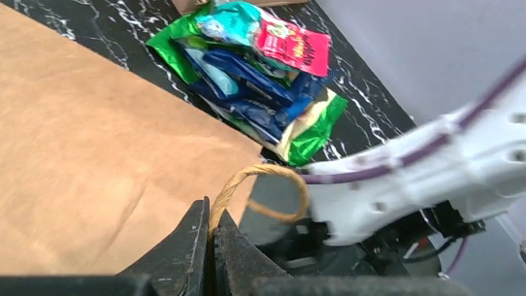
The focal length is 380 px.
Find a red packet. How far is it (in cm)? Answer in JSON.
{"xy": [296, 47], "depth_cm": 50.6}
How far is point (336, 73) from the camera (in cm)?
69.7
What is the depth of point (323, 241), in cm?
28.2
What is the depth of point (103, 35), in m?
0.500
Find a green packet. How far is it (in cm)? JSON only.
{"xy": [307, 134], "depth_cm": 53.9}
